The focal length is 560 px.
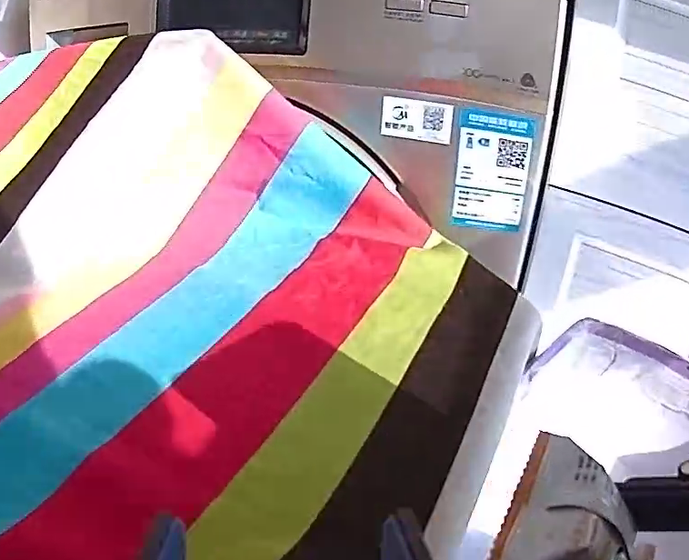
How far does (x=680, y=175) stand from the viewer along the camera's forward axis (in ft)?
1.540

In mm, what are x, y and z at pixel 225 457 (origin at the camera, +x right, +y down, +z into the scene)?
(-56, 83, 250)

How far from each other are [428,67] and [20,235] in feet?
1.192

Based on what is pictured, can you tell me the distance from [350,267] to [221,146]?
14.8cm

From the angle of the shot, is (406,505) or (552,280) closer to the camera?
(406,505)

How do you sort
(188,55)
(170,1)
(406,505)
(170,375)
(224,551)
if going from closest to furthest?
(224,551), (406,505), (170,375), (188,55), (170,1)

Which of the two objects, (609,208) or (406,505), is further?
(609,208)

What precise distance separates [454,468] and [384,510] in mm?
44

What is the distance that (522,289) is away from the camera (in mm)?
605

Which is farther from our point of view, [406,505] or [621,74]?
[621,74]

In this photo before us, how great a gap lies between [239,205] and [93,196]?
0.121 m

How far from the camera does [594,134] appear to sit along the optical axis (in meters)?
0.493

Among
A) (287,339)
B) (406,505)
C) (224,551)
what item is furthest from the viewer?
(287,339)

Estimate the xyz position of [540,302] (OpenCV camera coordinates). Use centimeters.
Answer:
(21.8, 1.8, 59.7)

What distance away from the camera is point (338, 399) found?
0.290 meters

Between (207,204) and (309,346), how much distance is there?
17.5cm

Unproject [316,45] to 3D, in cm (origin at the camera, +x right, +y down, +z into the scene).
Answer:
(-2.0, -21.0, 46.7)

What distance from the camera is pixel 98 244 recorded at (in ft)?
1.362

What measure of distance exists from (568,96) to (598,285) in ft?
0.658

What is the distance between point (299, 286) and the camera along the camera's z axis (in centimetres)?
38.6

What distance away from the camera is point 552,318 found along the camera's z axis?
0.601 m

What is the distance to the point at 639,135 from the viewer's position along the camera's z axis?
475mm

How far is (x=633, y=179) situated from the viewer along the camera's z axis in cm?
49.5
